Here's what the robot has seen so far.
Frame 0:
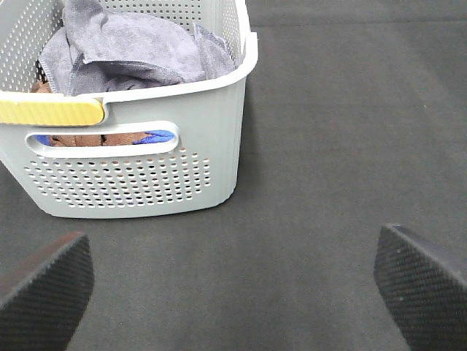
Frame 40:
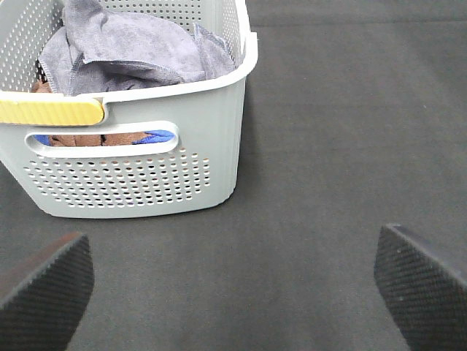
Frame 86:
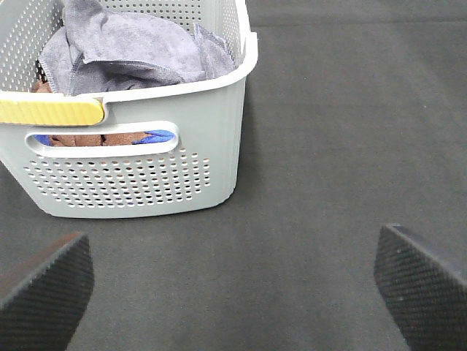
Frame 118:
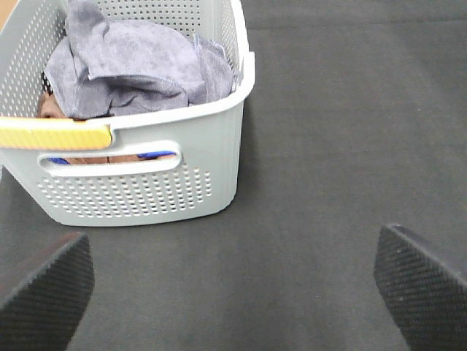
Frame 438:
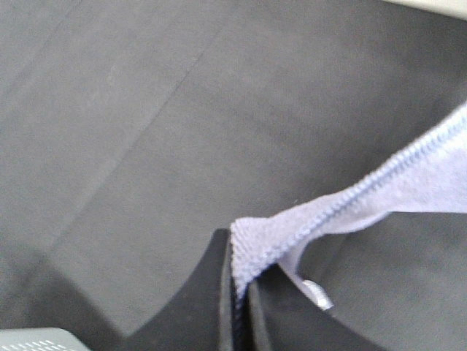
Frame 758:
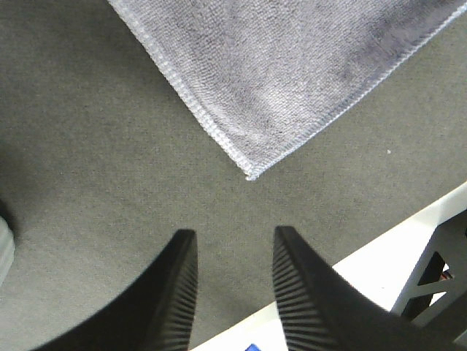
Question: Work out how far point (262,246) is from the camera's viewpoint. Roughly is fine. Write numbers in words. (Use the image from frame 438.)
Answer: four inches

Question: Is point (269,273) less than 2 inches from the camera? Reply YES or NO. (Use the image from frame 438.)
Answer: NO

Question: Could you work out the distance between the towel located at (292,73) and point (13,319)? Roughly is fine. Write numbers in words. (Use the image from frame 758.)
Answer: eleven inches

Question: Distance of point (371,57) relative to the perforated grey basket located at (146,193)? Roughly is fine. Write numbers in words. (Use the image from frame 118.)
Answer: nineteen inches

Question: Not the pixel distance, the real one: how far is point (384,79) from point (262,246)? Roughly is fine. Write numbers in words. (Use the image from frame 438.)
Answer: seventeen inches

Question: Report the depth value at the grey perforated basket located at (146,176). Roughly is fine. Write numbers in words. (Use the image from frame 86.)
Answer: fourteen inches

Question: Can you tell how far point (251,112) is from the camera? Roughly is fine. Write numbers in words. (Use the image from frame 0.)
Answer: twenty-one inches

